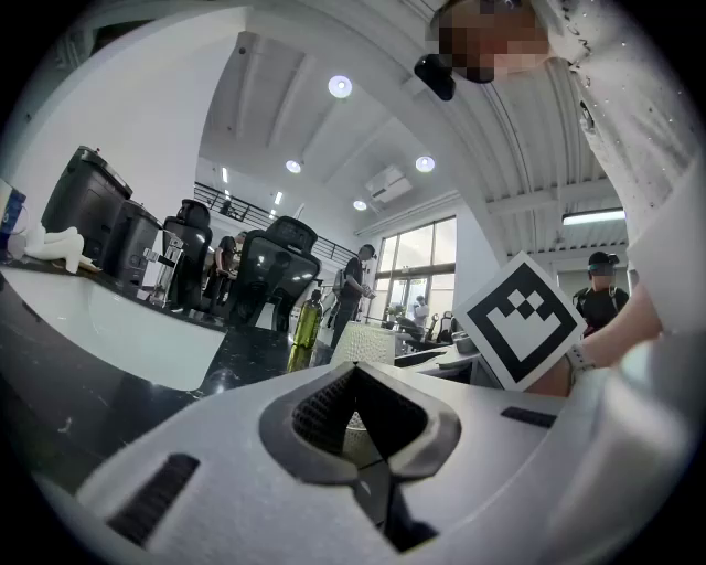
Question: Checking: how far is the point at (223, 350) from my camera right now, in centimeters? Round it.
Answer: Its depth is about 21 cm.

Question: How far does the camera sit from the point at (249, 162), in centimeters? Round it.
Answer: Around 417 cm.

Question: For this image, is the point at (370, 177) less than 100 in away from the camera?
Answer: No.

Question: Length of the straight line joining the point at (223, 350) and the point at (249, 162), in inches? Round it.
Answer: Around 252 in.

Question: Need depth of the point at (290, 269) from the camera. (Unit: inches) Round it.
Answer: Maybe 38 in.

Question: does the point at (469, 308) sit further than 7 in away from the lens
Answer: No.

